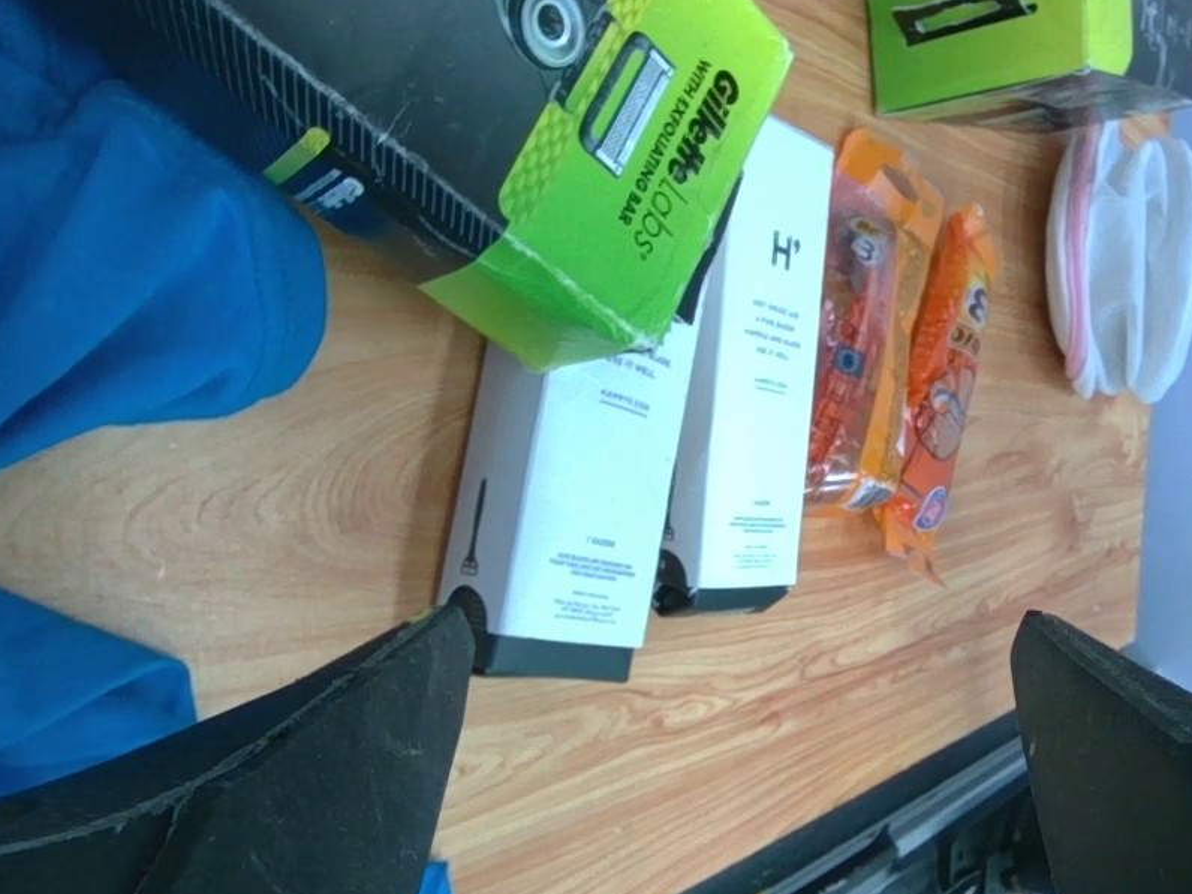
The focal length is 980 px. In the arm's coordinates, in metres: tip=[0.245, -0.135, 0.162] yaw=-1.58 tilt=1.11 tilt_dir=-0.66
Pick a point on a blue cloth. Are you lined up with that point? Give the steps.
Blue cloth: at (48, 282)
Where the gripper would land if it went straight down: (276, 544)
Offset right in the image: about -0.056 m
Offset up in the image: about 0.057 m
Image right, in the arm's axes = (cos(yaw), sin(yaw)) = (cos(-1.58), sin(-1.58)) = (-0.009, -1.000)
Image up, in the arm's axes = (-sin(yaw), cos(yaw)) = (1.000, -0.009)
Move = offset right * image right + offset up * image up = -0.056 * (-0.009, -1.000) + 0.057 * (1.000, -0.009) = (0.058, 0.055) m
Target = tip + move = (0.245, -0.135) + (0.058, 0.055) = (0.303, -0.080) m
Length of the move = sqrt(0.058^2 + 0.055^2) = 0.080 m
Lined up (within 0.02 m)? 0.080 >= 0.02, so no
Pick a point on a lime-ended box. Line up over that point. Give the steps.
Lime-ended box: at (500, 110)
Where the gripper would land if it went straight down: (276, 544)
Offset right in the image: about 0.014 m
Offset up in the image: about 0.097 m
Image right, in the arm's axes = (cos(yaw), sin(yaw)) = (cos(-1.58), sin(-1.58)) = (-0.009, -1.000)
Image up, in the arm's axes = (-sin(yaw), cos(yaw)) = (1.000, -0.009)
Move = offset right * image right + offset up * image up = 0.014 * (-0.009, -1.000) + 0.097 * (1.000, -0.009) = (0.097, -0.015) m
Target = tip + move = (0.245, -0.135) + (0.097, -0.015) = (0.342, -0.150) m
Length of the move = sqrt(0.097^2 + (-0.015)^2) = 0.098 m
Lined up to begin with (within 0.02 m)? 0.098 >= 0.02, so no
